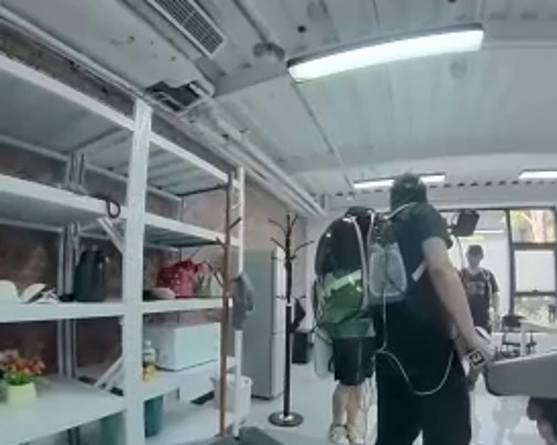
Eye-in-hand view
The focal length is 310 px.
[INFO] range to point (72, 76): 1.68 m.
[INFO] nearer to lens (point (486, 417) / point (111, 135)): Point (111, 135).
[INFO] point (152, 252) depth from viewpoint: 2.17 m.
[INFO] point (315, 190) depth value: 5.34 m.
